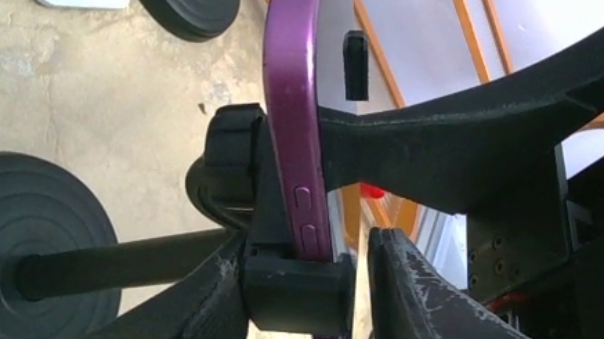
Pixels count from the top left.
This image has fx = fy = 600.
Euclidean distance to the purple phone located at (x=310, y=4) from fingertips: 80 mm
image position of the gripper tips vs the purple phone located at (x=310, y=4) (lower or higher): lower
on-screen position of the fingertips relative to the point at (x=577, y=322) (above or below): above
